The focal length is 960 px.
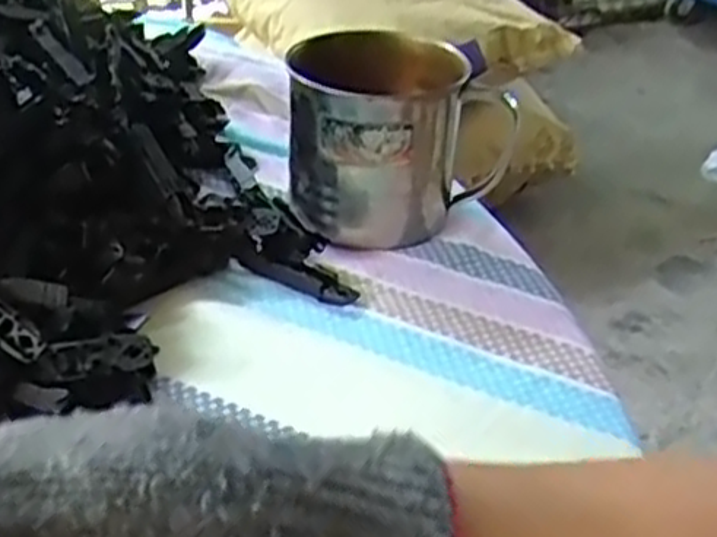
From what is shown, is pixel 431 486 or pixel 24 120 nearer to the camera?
pixel 431 486

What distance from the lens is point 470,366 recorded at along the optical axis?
0.43 metres

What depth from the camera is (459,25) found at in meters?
1.79

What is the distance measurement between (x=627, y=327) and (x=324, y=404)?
4.942 ft

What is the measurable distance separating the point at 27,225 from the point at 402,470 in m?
0.27

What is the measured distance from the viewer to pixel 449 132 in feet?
1.62

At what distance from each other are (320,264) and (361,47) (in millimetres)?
130

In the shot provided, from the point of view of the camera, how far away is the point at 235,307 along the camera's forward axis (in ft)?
1.49

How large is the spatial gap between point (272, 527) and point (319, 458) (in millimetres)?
25

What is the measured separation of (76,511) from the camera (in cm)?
17.6

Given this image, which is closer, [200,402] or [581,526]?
[581,526]

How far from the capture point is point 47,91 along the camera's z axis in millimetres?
466

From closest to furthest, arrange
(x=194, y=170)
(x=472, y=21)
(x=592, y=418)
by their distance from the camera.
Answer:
1. (x=592, y=418)
2. (x=194, y=170)
3. (x=472, y=21)

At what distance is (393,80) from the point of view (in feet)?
1.76

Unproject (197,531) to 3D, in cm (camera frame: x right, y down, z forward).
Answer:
(-3.1, 5.1, 18.6)

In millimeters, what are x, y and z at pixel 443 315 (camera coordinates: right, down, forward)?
(40, 23, 455)

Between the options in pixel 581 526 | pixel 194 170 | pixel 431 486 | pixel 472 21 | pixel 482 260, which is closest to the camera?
pixel 431 486

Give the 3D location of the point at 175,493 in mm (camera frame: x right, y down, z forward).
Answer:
(-36, 44, 186)

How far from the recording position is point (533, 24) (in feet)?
6.09

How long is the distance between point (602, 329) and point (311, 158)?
1.44 metres

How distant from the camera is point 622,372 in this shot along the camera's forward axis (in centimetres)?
174.6

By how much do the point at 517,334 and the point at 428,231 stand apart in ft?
0.32

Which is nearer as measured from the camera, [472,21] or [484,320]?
[484,320]
